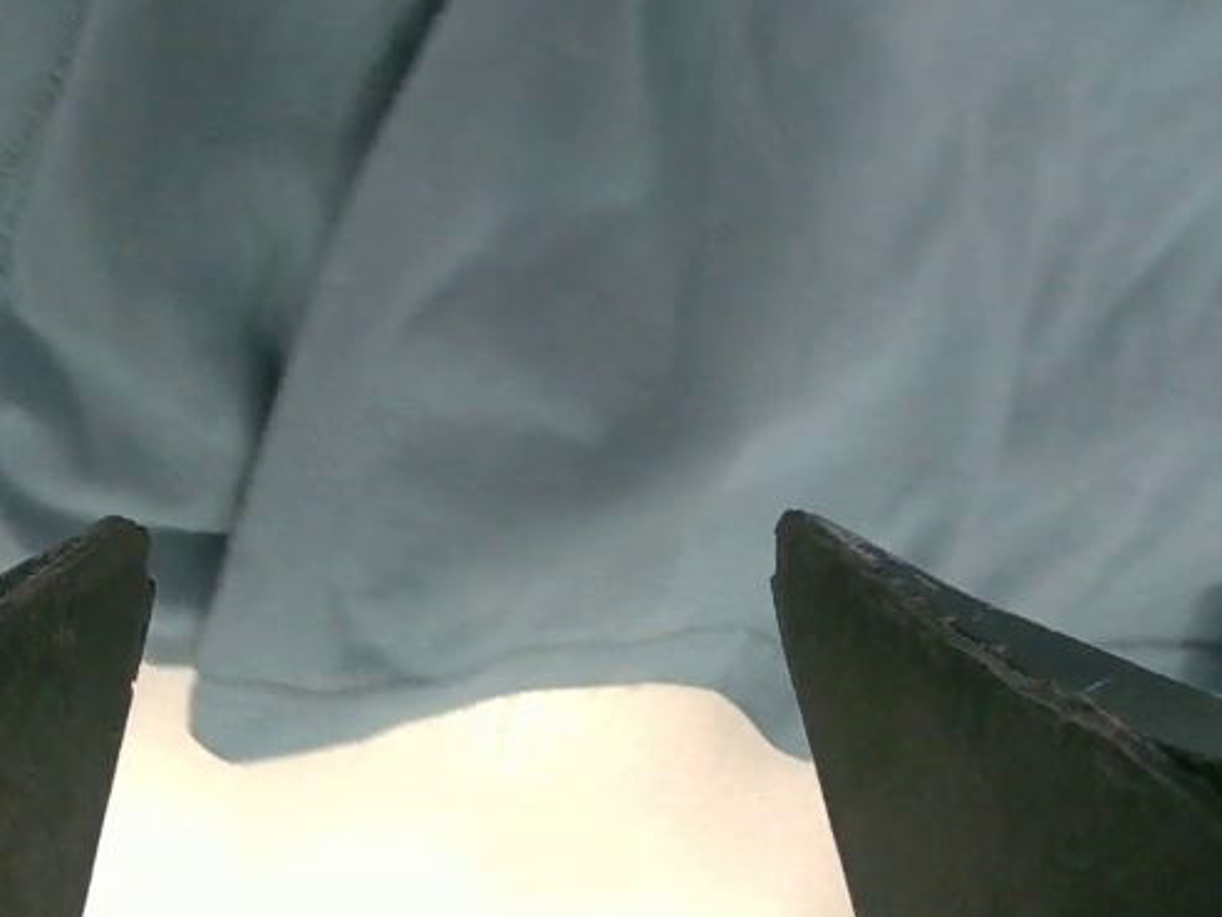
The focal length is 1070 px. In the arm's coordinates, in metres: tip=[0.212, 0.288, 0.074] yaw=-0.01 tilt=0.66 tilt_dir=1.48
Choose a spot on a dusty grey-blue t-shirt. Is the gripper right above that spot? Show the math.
Dusty grey-blue t-shirt: at (663, 278)
Where the gripper would land: (449, 474)
Offset right in the picture: about 0.037 m
Offset up in the picture: about 0.032 m
Picture right, in the arm's axes = (cos(yaw), sin(yaw)) = (cos(-0.01), sin(-0.01)) = (1.000, -0.010)
Picture up, in the arm's axes = (-sin(yaw), cos(yaw)) = (0.010, 1.000)
Move = offset right * picture right + offset up * picture up = 0.037 * (1.000, -0.010) + 0.032 * (0.010, 1.000) = (0.037, 0.032) m
Goal = tip + move = (0.212, 0.288) + (0.037, 0.032) = (0.249, 0.320) m
Length of the move = sqrt(0.037^2 + 0.032^2) = 0.049 m
Lined up (within 0.02 m)? 0.049 >= 0.02, so no
